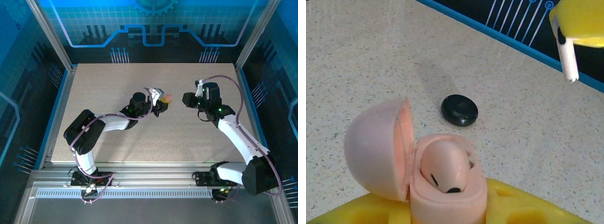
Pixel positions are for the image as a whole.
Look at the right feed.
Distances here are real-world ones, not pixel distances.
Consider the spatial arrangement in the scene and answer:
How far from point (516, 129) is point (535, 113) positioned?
5.9cm

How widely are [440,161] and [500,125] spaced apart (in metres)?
0.314

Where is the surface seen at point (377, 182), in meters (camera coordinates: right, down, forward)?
(-0.018, 0.017, 0.066)

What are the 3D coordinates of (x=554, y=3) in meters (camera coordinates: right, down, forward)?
(0.199, -0.217, 0.542)

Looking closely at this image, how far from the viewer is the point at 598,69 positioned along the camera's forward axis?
56.5 cm

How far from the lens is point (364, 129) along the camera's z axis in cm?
6.9

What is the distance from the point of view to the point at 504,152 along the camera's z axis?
0.344m

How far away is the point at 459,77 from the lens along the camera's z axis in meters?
0.436

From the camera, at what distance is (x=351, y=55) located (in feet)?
1.324

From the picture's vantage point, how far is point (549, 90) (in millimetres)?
481

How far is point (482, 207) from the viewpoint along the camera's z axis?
68 millimetres

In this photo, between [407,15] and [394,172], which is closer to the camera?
[394,172]

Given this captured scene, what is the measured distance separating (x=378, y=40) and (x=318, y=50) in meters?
0.101

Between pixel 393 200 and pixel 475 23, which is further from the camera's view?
pixel 475 23

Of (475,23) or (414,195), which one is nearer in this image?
(414,195)

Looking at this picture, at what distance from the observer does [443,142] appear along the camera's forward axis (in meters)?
0.073

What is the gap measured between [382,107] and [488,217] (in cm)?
4.1

